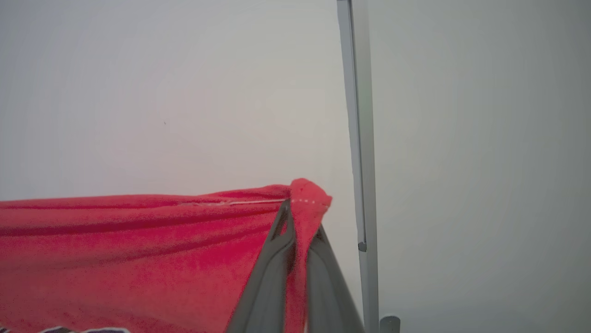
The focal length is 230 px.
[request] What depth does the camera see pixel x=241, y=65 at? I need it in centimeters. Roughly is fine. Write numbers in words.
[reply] thirty-eight centimetres
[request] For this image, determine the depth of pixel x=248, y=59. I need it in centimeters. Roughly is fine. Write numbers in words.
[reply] thirty-eight centimetres
